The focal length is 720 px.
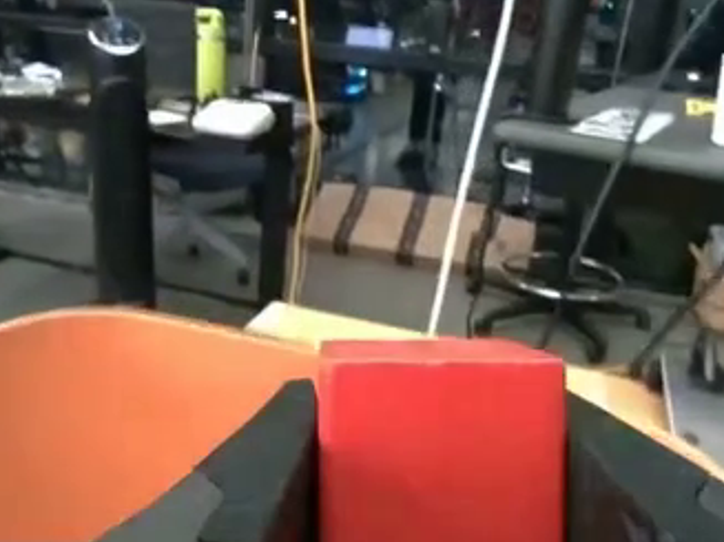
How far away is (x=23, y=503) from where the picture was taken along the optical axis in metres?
0.280

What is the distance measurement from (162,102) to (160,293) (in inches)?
27.15

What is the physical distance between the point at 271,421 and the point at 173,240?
2.789 meters

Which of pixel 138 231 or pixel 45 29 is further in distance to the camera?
pixel 45 29

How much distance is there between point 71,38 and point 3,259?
1.035 meters

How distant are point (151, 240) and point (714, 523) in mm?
1756

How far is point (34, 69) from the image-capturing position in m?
2.173

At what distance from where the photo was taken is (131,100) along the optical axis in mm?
1573

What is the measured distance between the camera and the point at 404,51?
3.107m

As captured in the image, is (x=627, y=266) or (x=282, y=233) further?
(x=627, y=266)

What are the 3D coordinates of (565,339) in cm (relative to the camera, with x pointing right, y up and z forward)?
(66.1, -22.5, 235.3)

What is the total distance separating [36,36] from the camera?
221.1 cm

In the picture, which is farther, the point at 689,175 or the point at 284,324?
the point at 689,175

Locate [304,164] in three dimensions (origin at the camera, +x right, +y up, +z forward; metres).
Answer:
(-0.169, 0.306, 2.088)

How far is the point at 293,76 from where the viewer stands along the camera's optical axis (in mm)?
2575

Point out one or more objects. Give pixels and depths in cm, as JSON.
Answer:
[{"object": "small red solid cube", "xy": [441, 470], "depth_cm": 8.2}]

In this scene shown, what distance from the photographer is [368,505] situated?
8.2 centimetres

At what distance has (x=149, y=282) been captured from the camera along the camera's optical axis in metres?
1.745
